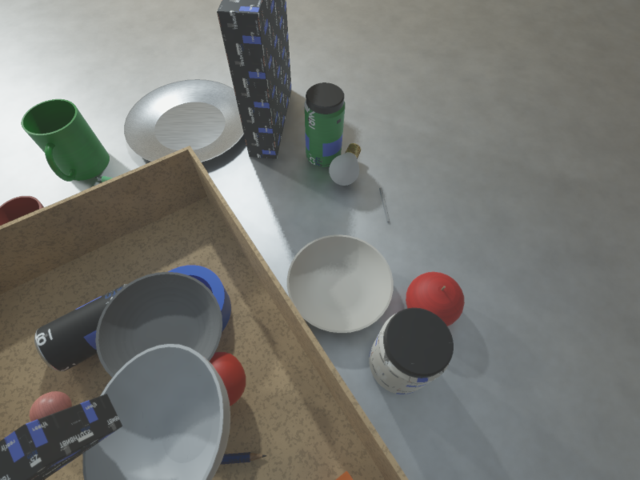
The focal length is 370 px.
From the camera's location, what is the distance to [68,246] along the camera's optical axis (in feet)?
1.841

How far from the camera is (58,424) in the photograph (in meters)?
0.297

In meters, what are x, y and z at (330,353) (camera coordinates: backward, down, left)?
(-0.521, 0.161, -0.014)

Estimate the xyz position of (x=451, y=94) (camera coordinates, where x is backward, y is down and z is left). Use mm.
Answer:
(-806, -321, -289)

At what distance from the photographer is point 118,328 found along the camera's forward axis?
44.1cm

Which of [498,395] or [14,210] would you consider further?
[14,210]

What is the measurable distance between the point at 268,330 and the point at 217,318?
100 mm

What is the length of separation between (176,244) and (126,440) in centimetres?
30.2

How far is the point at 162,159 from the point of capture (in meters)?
0.541

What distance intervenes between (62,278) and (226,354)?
0.323 metres

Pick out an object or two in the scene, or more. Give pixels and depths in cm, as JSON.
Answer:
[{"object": "bowl", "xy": [163, 419], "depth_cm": 39.7}, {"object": "bulb", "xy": [346, 166], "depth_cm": 63.0}, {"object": "jar", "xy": [410, 350], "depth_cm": 40.5}]

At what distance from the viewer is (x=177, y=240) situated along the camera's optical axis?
607mm

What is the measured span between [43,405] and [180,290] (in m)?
0.205

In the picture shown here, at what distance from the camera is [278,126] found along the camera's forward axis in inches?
26.83

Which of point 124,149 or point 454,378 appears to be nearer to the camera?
point 454,378

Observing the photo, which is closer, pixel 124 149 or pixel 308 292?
pixel 308 292

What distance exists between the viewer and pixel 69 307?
21.52 inches

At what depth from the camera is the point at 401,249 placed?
1.992 ft
